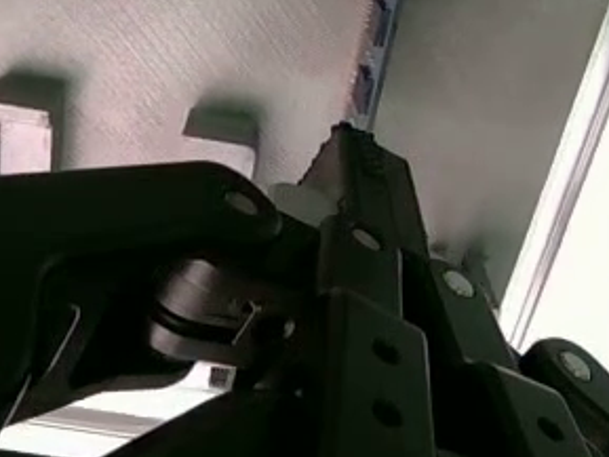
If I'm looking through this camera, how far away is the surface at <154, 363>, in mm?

112 millimetres

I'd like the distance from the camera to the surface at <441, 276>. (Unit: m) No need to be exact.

0.13 metres

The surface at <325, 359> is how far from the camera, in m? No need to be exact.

0.09 metres

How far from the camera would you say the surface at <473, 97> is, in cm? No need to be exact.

20 centimetres

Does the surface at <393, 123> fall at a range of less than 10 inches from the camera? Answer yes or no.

yes

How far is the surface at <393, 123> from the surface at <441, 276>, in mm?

79 millimetres

